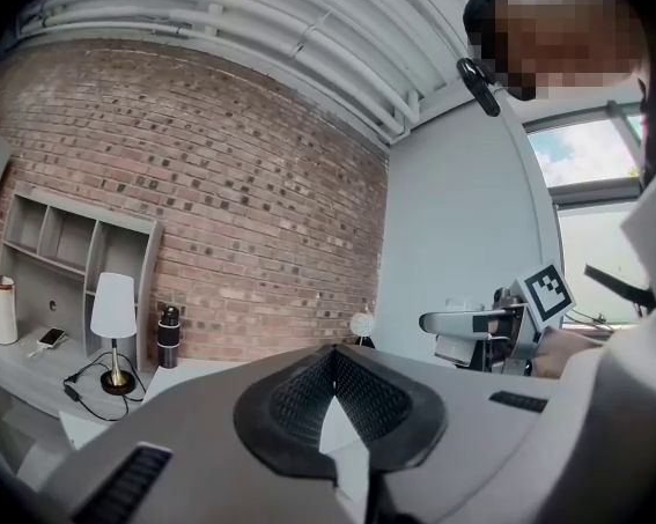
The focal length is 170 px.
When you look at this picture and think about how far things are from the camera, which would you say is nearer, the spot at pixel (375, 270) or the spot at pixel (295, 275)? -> The spot at pixel (295, 275)
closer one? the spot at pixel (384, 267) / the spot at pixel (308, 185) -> The spot at pixel (308, 185)
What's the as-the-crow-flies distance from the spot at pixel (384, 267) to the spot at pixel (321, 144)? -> Around 41.1 inches
